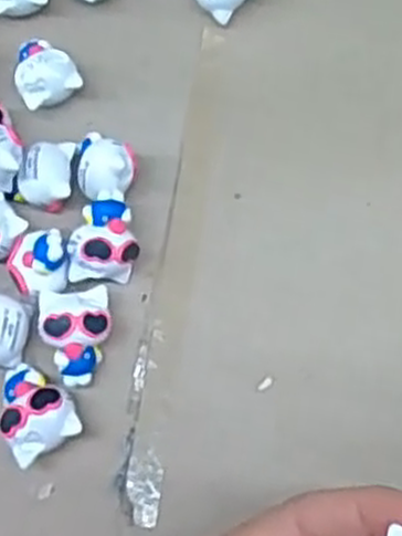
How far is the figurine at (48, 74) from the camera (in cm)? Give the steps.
Opposite edges: (28, 40), (59, 104)
Physical size ≈ 3.0 cm
Size in the image = √((59 − 28)² + (104 − 40)²) = 71 px
Focal length ≈ 840 px
Distance = focal length × physical size ÷ size in the image = 840 × 3.0 ÷ 71 = 35.5 cm
